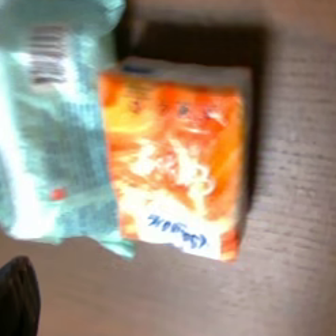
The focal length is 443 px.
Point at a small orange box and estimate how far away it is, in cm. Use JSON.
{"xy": [174, 157], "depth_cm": 15.2}
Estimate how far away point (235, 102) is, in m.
0.137
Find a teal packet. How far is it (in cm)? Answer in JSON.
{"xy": [42, 111], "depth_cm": 16.4}
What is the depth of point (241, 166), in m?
0.150
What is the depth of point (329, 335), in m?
0.203
